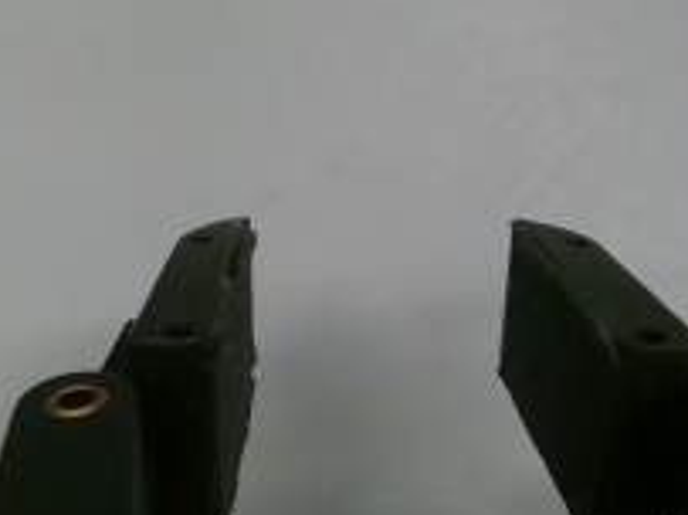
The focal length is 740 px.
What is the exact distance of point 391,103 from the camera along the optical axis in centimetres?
18.5

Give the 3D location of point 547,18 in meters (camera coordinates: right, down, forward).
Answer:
(0.056, -0.066, 0.203)

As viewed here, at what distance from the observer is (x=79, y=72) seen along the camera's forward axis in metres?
0.189

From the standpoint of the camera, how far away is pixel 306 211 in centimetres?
16.6

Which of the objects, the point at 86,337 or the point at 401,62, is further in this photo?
the point at 401,62

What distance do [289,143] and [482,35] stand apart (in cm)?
6.4

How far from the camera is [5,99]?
0.183 metres

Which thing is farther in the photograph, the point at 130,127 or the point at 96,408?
the point at 130,127

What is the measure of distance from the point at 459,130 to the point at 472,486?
0.281 ft

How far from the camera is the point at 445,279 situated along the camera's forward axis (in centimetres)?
15.6

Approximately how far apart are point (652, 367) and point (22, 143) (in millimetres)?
154

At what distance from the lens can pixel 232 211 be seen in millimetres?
165

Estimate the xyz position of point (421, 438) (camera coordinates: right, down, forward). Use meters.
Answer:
(0.014, 0.033, 0.138)

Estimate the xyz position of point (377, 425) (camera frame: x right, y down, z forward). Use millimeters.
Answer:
(6, 31, 139)

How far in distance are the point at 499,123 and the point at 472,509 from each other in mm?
93

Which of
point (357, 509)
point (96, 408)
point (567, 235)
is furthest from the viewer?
point (357, 509)

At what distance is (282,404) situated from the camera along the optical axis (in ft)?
0.461

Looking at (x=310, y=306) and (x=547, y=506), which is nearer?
(x=547, y=506)

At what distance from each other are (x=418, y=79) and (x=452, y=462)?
9.9cm

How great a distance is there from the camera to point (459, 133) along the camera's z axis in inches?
7.05

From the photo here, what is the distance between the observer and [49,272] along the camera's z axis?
155mm

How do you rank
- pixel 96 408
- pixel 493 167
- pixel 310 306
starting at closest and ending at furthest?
pixel 96 408 < pixel 310 306 < pixel 493 167

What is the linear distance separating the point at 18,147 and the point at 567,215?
130 mm
